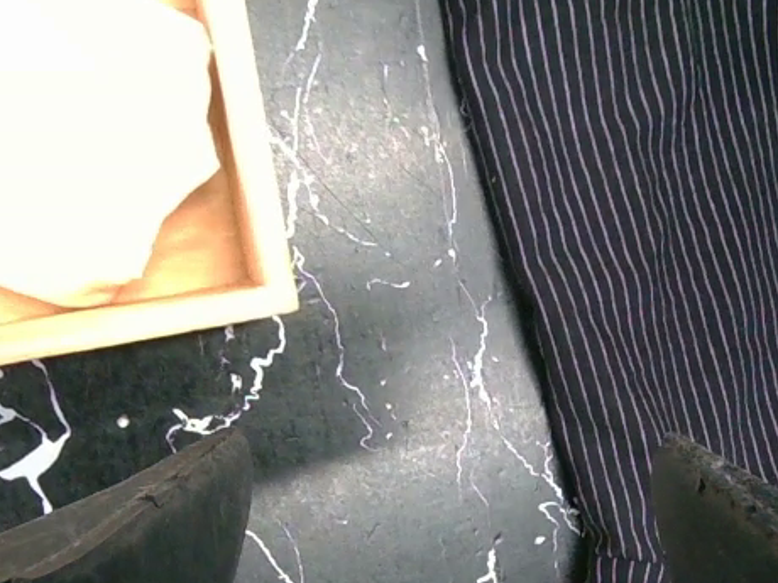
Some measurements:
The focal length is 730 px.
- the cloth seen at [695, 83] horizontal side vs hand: right
